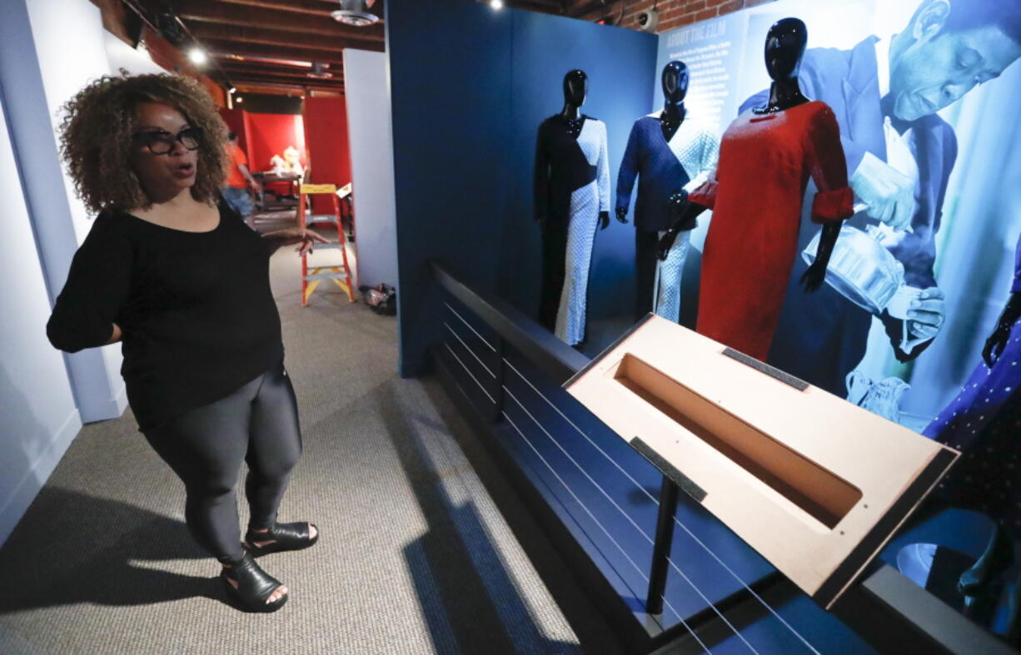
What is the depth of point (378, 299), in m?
4.602
